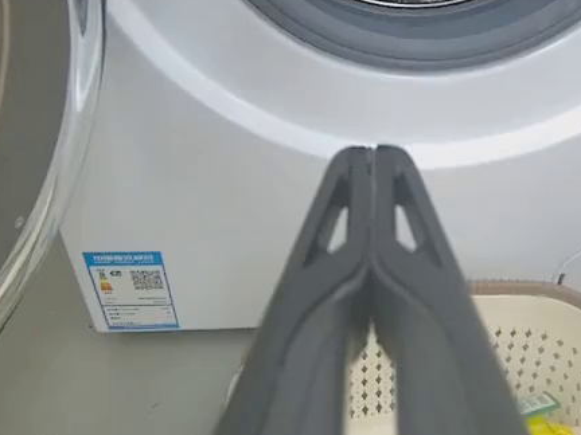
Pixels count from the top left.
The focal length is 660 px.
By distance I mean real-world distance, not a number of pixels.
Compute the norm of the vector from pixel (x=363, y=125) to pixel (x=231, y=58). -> 11.4 cm
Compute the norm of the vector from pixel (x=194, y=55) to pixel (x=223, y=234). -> 16.5 cm
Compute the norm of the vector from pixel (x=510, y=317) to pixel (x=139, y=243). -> 32.1 cm
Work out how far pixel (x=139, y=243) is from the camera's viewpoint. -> 59.6 cm
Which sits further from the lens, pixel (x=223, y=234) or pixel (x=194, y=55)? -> Pixel (x=223, y=234)
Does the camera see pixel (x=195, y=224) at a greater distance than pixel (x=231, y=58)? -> Yep
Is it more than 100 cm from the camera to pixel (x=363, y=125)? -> Nope
